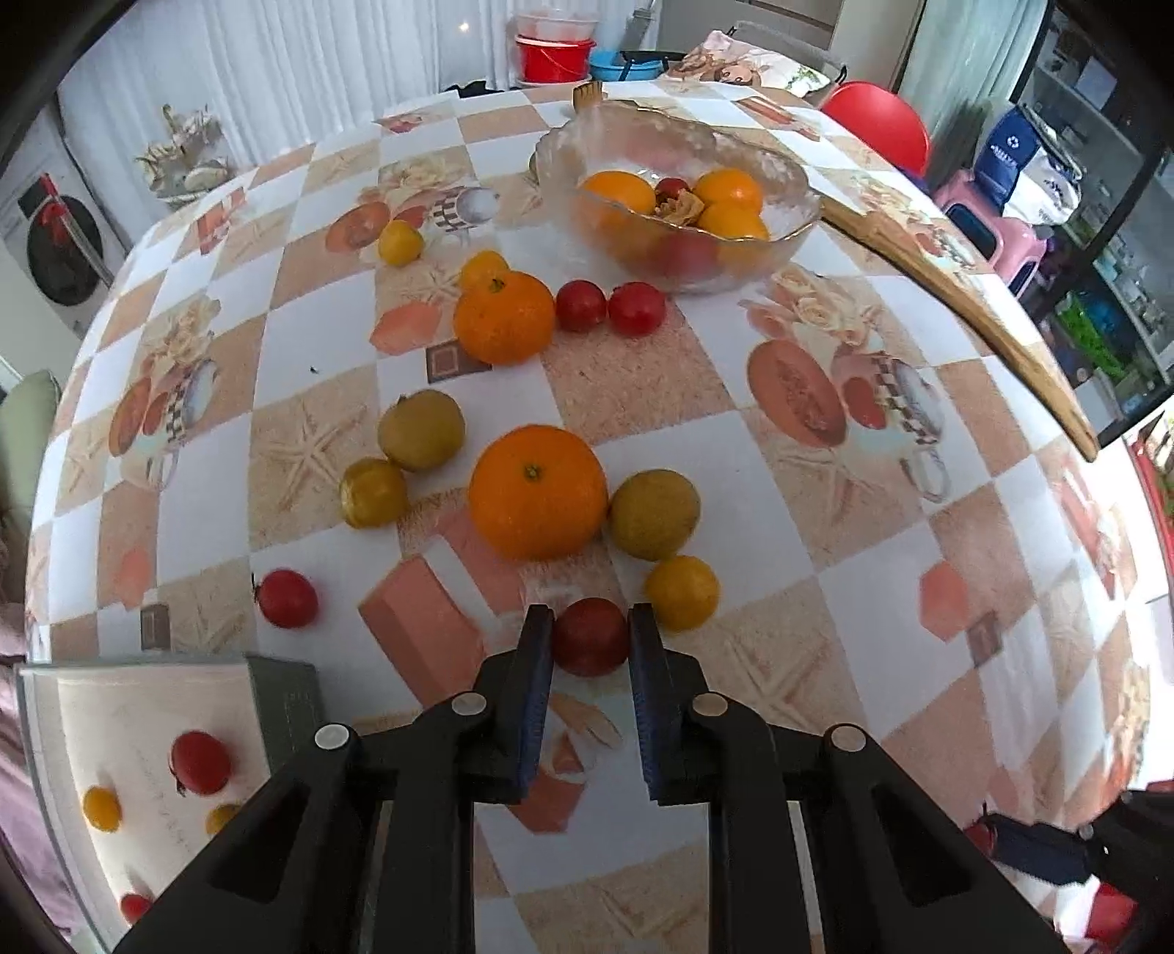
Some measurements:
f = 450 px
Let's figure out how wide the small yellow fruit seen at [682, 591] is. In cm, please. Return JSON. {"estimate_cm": 2}
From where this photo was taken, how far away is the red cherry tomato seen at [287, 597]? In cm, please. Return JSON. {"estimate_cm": 12}
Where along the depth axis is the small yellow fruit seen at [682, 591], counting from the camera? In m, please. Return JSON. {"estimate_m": 0.12}
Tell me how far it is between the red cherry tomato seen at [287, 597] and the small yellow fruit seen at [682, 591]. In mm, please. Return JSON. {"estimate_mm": 119}
